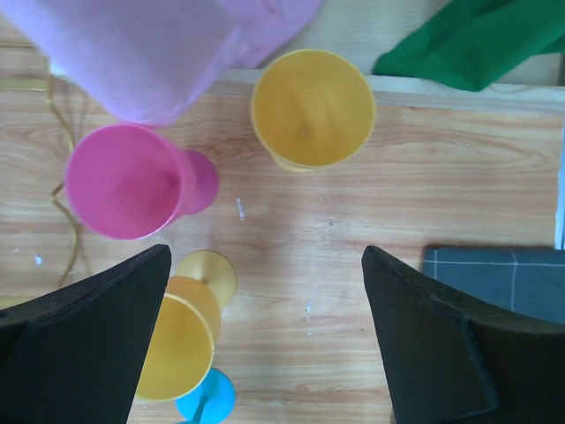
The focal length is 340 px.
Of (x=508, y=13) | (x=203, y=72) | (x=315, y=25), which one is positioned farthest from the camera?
(x=315, y=25)

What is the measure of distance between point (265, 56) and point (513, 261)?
35.8cm

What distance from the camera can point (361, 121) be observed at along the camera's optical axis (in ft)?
0.844

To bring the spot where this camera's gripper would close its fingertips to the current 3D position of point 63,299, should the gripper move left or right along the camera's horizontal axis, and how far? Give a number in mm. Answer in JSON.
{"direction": "left", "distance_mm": 48}

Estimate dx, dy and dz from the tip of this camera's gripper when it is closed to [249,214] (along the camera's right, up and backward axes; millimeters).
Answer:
(-29, 14, -256)

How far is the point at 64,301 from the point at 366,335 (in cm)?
38.8

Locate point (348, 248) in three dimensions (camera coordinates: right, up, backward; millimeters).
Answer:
(81, -46, -408)

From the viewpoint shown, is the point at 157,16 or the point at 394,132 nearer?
the point at 157,16

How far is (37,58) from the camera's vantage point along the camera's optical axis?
0.394m

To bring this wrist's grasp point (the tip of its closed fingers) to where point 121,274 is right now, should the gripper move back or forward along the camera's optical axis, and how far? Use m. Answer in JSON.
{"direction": "back", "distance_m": 0.043}

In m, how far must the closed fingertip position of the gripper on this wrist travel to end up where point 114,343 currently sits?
0.068

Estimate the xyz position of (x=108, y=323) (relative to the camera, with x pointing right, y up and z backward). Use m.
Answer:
(-0.048, -0.032, -0.096)

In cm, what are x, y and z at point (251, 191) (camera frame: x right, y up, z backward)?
(-3.4, 2.2, -40.4)

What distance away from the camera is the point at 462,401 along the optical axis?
71 mm

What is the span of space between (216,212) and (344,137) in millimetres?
186

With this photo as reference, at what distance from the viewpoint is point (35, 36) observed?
0.400 feet

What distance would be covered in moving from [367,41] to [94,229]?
340mm

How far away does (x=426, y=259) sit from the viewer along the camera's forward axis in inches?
15.63

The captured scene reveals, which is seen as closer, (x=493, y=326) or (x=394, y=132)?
(x=493, y=326)

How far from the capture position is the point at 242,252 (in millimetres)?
409

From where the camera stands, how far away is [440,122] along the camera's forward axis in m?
0.397

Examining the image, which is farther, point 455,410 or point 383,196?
point 383,196

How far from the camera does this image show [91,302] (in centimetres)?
8.7

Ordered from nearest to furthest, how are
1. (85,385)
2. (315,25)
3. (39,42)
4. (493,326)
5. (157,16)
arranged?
(493,326), (85,385), (39,42), (157,16), (315,25)

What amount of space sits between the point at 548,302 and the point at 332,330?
246mm

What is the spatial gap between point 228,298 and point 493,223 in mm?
327

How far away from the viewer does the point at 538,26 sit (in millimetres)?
237
